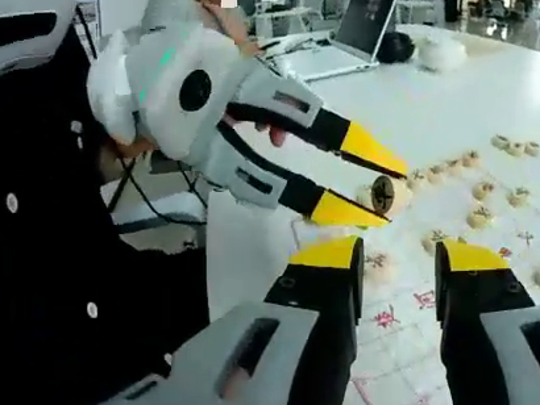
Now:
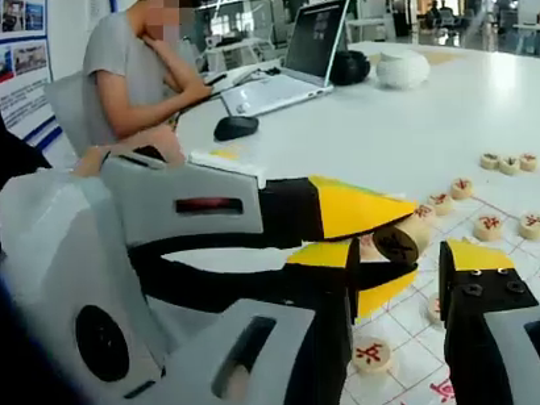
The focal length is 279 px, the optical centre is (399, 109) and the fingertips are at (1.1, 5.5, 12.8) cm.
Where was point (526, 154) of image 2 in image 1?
[532, 142]
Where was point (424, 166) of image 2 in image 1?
[445, 137]
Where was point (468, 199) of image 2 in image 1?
[474, 167]
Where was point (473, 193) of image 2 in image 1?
[479, 164]
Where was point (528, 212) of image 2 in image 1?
[520, 185]
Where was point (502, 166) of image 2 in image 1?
[509, 147]
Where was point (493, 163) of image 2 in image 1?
[503, 144]
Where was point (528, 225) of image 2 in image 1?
[517, 194]
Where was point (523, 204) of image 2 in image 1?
[518, 179]
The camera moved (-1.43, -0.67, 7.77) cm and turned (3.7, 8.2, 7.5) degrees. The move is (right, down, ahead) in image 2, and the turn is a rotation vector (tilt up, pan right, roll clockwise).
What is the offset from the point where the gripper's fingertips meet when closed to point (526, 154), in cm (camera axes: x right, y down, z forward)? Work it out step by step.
In image 1: (532, 142)
Lens distortion: too large to triangulate
Estimated depth ≈ 33.6 cm
Right of the camera ≈ 16.6 cm
Down from the camera ≈ 5.9 cm
From the fingertips = (right, down, depth) − fingertips = (16.6, 5.9, 33.6) − (1.1, 5.5, 12.8) = (15.5, 0.4, 20.8) cm
Between the fingers? no
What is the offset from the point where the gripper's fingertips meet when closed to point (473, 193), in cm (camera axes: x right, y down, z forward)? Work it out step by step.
In image 1: (479, 164)
Lens distortion: small
Corrected for the turn = (479, 164) rotated by (-3.7, -8.2, -7.5) degrees = (446, 173)
Parallax in x = 446 − 473 = -27 px
Pixels from centre = 446 − 399 = 47 px
Depth = (focal length × move right − pixels from centre × move ahead) / parallax = (279 × (-1.43) − 47 × 7.77) / (-27) = (-398.97 − 365.19) / (-27) = -764.16 / (-27) = 28.3 cm
Right of the camera ≈ 8.0 cm
Down from the camera ≈ 9.1 cm
From the fingertips = (right, down, depth) − fingertips = (8.0, 9.1, 28.3) − (1.1, 5.5, 12.8) = (6.9, 3.6, 15.5) cm
Between the fingers? no
